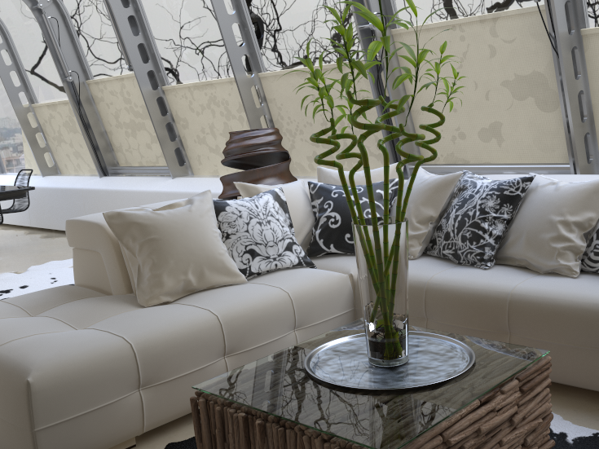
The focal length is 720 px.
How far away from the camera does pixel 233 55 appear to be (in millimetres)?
6593

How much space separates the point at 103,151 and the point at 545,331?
6981mm

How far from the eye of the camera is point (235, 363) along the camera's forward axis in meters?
3.35

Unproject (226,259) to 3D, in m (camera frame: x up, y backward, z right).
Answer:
(-0.18, -3.73, -0.38)

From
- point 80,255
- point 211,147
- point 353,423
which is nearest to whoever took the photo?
point 353,423

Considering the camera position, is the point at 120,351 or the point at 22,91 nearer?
the point at 120,351

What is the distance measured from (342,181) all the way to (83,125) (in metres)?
7.05

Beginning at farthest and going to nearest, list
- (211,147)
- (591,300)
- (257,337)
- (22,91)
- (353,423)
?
1. (22,91)
2. (211,147)
3. (257,337)
4. (591,300)
5. (353,423)

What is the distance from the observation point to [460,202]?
390 cm

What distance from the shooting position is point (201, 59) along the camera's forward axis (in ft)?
24.0

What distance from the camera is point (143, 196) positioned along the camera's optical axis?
8.06 m

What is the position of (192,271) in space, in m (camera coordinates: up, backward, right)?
(-0.24, -3.62, -0.53)

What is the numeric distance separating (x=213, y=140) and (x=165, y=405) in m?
4.89

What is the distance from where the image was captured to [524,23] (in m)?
4.84

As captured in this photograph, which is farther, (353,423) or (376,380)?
(376,380)

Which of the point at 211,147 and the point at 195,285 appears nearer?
the point at 195,285

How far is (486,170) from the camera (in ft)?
17.9

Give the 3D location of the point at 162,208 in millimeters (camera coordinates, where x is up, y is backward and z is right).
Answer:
(86, -3815, -721)

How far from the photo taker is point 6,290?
6.31 m

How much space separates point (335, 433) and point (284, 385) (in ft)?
1.39

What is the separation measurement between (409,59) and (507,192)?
1621 mm

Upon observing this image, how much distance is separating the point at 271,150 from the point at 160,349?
299cm

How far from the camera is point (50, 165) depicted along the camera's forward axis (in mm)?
10433
